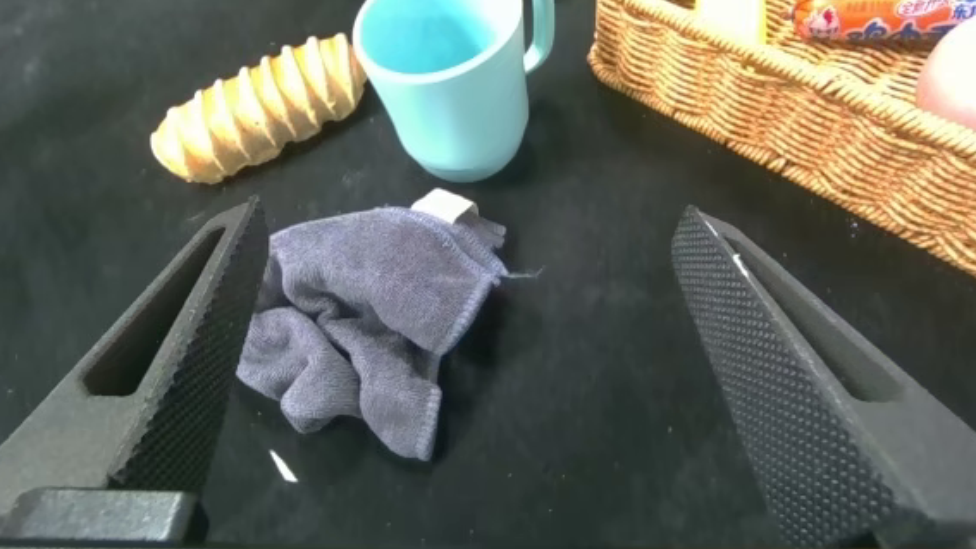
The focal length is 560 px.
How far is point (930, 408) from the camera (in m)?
0.073
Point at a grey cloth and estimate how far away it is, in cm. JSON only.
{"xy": [384, 276], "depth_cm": 24.6}
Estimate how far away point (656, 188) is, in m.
0.290
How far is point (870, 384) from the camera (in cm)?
7.9
